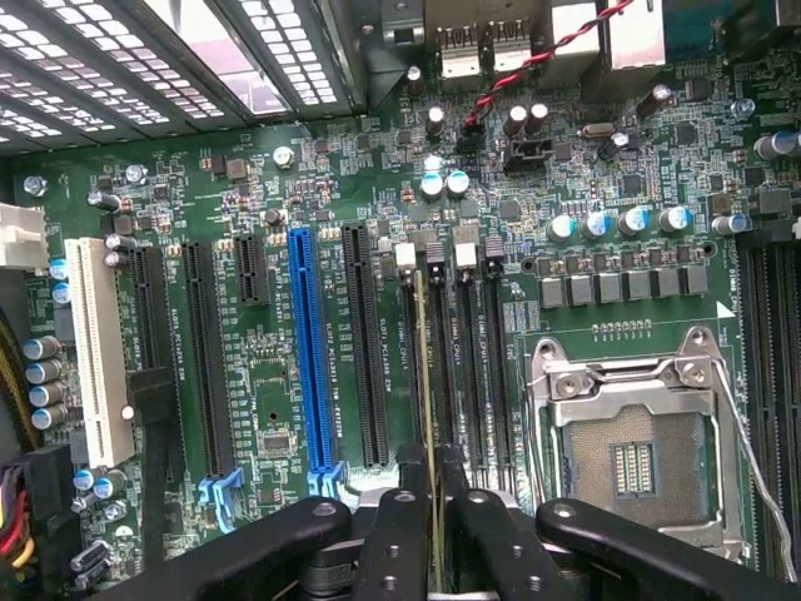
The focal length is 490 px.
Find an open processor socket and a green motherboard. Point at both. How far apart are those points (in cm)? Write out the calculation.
Open processor socket: at (632, 457), depth ≈ 18.3 cm
Green motherboard: at (377, 164), depth ≈ 18.7 cm
Gap across the image ≈ 14.6 cm
Depth gap = 18.7 - 18.3 = 0.4 cm
Straight-line distance = √(gap across the image² + depth gap²) = √(14.6² + 0.4²) = 14.6 cm
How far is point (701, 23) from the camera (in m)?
0.172
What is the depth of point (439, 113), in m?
0.174
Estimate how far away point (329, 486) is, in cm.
17.9
